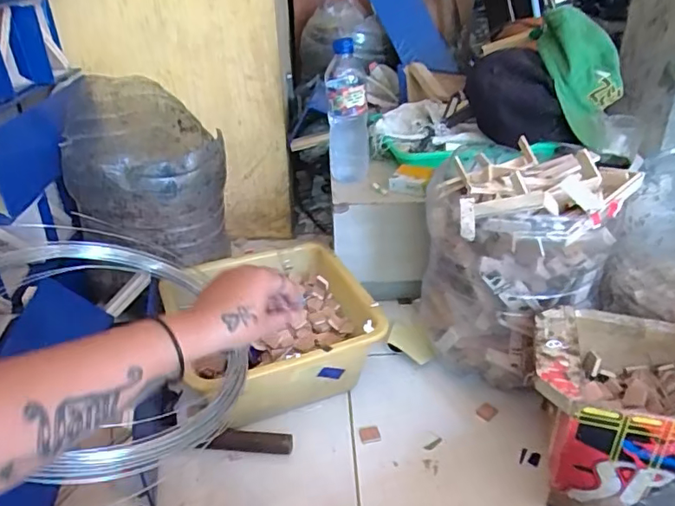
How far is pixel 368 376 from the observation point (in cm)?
79.0

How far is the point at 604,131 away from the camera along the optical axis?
0.901 m

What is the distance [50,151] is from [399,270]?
0.584m

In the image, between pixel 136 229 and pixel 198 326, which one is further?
pixel 136 229

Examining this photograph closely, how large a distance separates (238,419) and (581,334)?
448 millimetres

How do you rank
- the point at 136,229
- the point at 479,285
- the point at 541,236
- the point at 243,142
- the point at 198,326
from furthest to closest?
the point at 243,142, the point at 136,229, the point at 479,285, the point at 541,236, the point at 198,326

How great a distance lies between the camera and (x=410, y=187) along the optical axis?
2.843 feet

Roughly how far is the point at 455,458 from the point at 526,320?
197 millimetres

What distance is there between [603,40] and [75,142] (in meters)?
0.954

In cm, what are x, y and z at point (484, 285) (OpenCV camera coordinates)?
(18.9, 4.2, 67.3)

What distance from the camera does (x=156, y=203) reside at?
2.476 ft

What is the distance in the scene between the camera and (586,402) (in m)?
0.508

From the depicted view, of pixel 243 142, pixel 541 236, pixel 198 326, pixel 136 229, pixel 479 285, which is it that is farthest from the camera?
pixel 243 142

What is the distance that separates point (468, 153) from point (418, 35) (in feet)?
2.316

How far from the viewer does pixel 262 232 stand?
1.138 meters

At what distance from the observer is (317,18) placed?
4.504 ft

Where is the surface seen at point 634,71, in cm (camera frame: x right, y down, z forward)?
(64.9, -39.7, 114.5)

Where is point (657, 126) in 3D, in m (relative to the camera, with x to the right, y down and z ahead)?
(0.651, -0.258, 1.066)

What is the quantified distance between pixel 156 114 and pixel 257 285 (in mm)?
543

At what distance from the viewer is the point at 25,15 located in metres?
0.801

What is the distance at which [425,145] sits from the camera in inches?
38.33

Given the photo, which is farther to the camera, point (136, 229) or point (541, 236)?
point (136, 229)

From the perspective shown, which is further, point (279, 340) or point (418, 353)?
point (418, 353)
